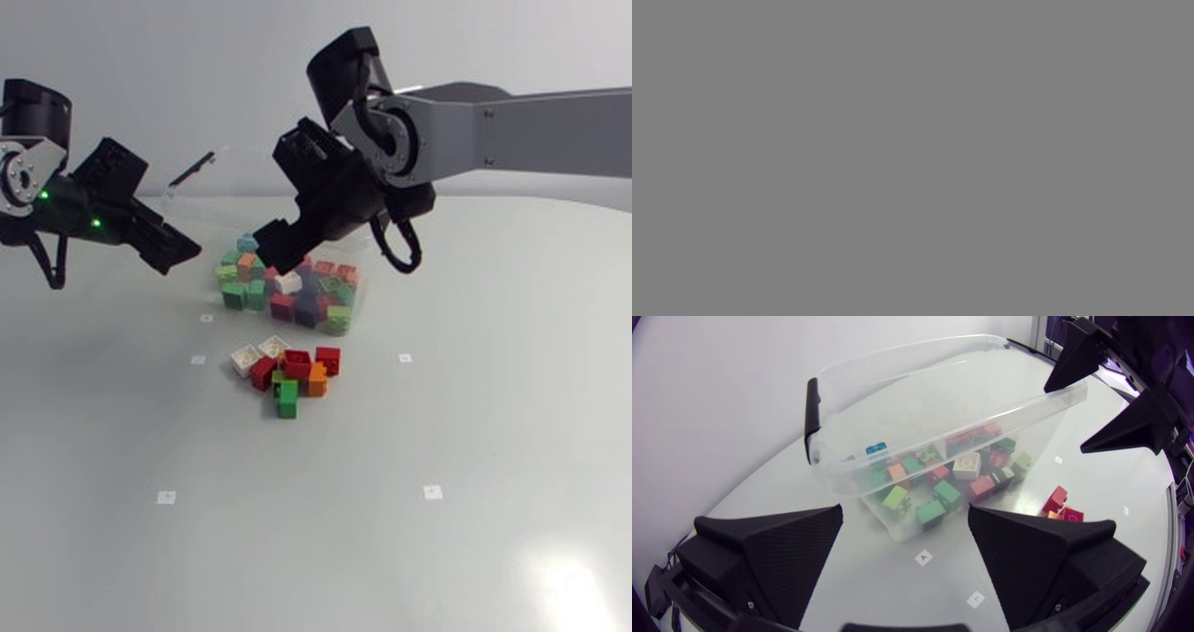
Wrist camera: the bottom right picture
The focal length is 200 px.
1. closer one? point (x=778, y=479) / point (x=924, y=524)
point (x=924, y=524)
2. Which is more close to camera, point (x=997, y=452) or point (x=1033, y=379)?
point (x=997, y=452)
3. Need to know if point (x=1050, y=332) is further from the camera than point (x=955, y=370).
yes
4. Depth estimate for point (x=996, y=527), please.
0.075 m
